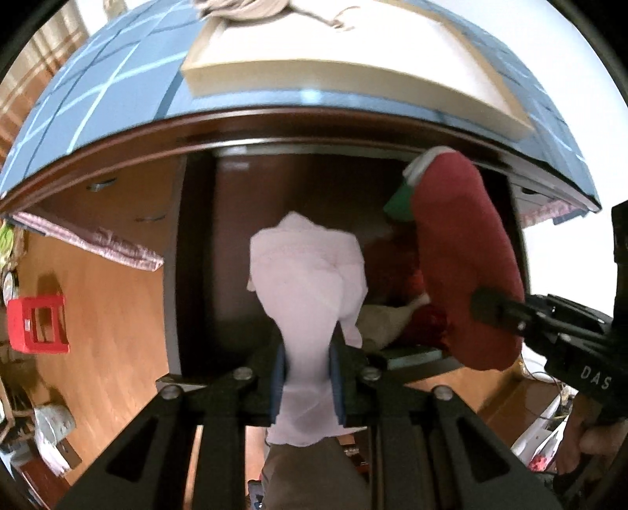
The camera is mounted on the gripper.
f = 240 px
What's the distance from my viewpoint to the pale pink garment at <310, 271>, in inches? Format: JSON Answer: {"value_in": 5.0}
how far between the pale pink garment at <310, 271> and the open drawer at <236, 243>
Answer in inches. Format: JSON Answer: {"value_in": 6.5}
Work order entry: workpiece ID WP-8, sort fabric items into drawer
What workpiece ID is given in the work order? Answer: WP-8
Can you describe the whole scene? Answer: A wide-angle view looks down on a piece of furniture with a blue checked covering and a shallow light-coloured tray on top. Below it, a dark drawer is open, with a pale pink cloth item in the near gripper and a red one by another gripper on the right. The floor is orange-brown, with a red stool and some clutter on the left.
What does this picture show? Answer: A black gripper holds a pale pink cloth item over an open dark drawer, with a red cloth item held by a second gripper on the right.
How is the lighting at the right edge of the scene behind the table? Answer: Very bright, overexposed
